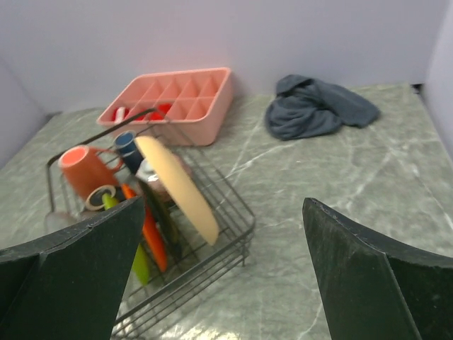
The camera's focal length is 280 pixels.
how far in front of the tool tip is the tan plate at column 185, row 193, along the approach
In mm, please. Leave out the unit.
117

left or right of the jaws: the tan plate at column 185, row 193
left

